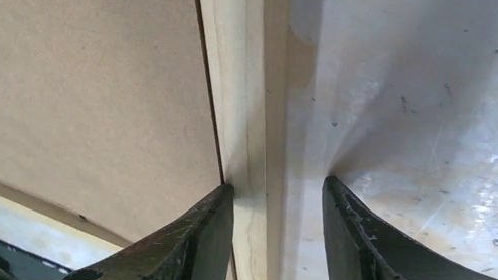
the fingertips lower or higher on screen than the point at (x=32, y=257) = Higher.
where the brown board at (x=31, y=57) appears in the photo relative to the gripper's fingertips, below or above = Above.
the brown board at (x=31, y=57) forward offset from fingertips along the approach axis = 42 mm.
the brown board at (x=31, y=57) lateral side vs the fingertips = Left.
